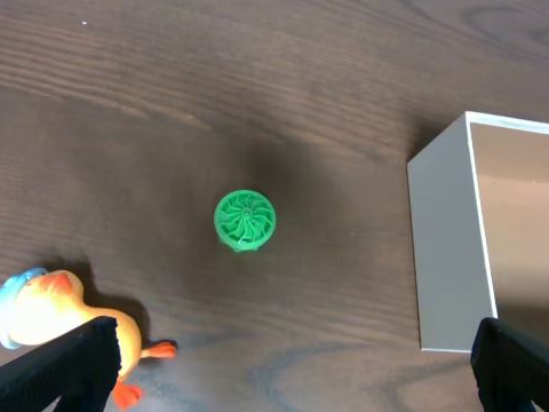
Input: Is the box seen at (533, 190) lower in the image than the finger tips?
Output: No.
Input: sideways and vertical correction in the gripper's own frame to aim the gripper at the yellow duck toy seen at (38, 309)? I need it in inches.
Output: 6.6in to the left, then 3.8in down.
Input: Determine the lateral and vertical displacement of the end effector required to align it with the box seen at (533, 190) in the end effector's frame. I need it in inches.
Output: 10.7in to the right, then 3.7in down.
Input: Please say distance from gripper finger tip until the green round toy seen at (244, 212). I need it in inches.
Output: 8.6in.
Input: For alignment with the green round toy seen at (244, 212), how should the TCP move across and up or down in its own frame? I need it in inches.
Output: 1.5in to the left, then 2.7in down.
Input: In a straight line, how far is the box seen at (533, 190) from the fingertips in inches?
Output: 16.7in.
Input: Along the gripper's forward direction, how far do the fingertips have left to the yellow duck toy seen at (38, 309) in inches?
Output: 4.6in.
